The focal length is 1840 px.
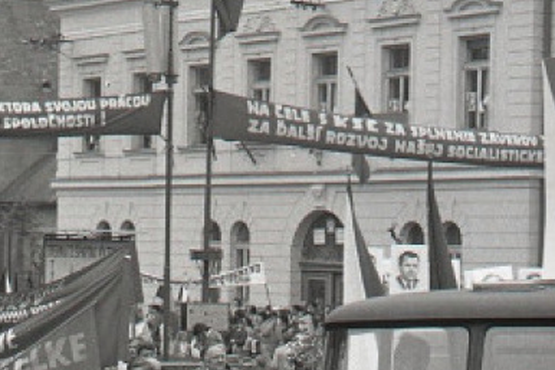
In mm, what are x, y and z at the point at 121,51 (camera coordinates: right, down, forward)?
(-4308, -3689, 50874)

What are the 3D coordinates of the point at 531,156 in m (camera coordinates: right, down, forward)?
(4.07, -0.46, 29.63)

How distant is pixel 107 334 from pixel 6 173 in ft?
183

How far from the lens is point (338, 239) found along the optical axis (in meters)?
44.5

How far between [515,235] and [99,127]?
21.0 metres

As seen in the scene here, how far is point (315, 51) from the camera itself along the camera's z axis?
149ft

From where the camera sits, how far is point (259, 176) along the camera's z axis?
46885mm

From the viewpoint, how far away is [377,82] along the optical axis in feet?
143

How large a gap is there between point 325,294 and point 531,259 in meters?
6.65

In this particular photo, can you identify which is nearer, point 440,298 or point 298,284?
point 440,298

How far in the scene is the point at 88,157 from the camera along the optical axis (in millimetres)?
52650

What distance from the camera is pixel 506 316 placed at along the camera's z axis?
31.1 ft

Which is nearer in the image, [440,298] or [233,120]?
[440,298]

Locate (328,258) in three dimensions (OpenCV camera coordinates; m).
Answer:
(1.25, 1.79, 44.97)

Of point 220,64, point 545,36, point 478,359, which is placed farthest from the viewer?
point 220,64

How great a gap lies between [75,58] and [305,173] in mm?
10103

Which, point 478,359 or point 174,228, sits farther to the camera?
point 174,228

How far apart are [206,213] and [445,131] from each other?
654 centimetres

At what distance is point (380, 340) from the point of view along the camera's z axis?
9740 mm

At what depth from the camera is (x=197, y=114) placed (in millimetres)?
49101

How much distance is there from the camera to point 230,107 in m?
21.1

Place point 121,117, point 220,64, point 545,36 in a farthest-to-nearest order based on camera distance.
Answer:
point 220,64, point 545,36, point 121,117

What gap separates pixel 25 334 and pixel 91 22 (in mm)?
38161
